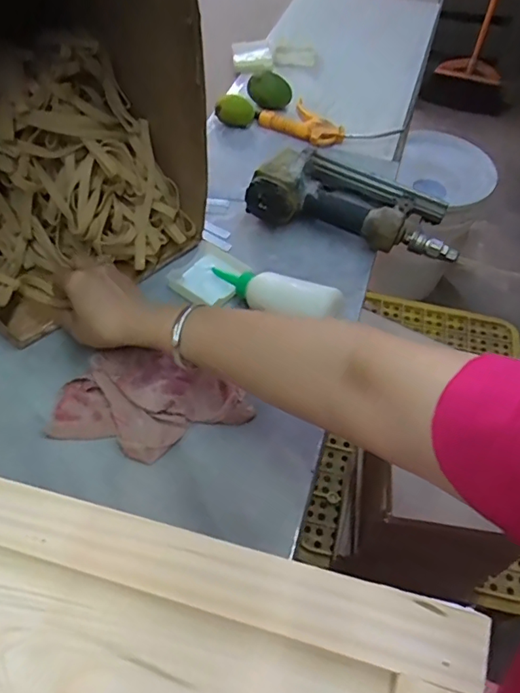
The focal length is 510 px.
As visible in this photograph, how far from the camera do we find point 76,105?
52.6 centimetres

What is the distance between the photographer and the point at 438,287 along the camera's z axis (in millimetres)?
1594

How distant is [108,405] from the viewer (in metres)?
0.497

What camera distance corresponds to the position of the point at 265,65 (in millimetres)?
849

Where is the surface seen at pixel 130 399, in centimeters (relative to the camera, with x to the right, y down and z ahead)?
(-12.6, 5.1, 49.6)

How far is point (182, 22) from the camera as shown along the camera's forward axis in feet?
1.476

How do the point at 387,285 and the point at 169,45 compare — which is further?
the point at 387,285

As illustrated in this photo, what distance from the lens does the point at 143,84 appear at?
0.535m

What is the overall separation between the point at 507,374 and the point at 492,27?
2.278 metres

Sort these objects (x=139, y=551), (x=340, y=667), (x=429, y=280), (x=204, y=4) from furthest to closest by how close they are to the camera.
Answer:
(x=429, y=280) > (x=204, y=4) > (x=139, y=551) > (x=340, y=667)

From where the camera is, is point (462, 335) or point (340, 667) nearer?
point (340, 667)

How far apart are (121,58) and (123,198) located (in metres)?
0.141

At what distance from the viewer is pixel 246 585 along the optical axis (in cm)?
19.4

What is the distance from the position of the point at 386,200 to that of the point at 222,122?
28.2cm

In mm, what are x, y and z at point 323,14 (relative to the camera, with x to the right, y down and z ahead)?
(129, -675, 1037)

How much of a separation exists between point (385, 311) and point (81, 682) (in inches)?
38.91

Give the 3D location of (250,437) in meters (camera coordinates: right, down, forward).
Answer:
(-0.009, 0.087, 0.491)

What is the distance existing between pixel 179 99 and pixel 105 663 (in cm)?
49.4

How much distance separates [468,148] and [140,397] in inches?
45.16

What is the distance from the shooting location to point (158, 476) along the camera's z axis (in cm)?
46.4

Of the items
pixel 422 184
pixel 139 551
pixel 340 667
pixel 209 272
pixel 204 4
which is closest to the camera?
pixel 340 667

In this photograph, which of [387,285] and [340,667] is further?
[387,285]

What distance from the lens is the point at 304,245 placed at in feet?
2.114
